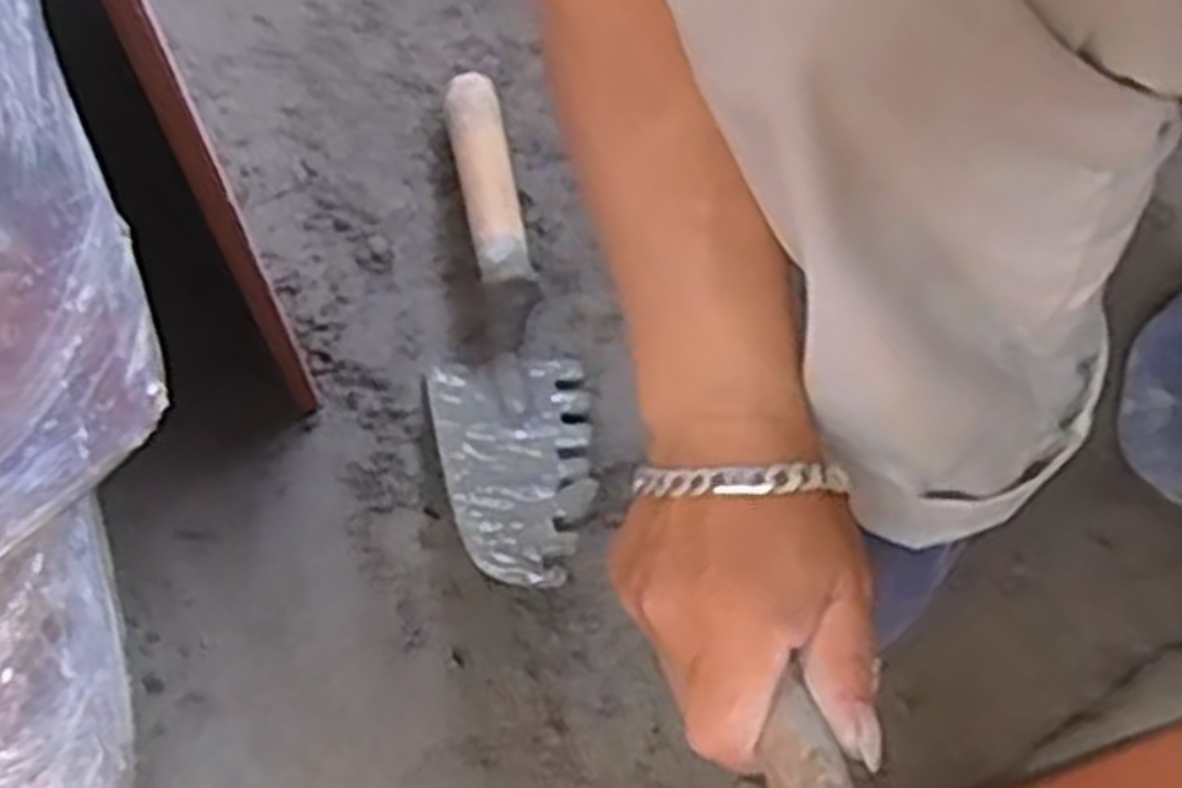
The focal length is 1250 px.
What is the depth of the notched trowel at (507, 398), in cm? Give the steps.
Edge pixels: (455, 76), (555, 588)
True size ~ 26.2 cm
Size in pixels = sqrt((555 - 455)**2 + (588 - 76)**2) = 522 px
Distance from the camera = focal length * true size / size in pixels = 1250 * 26.2 / 522 = 62.7 cm
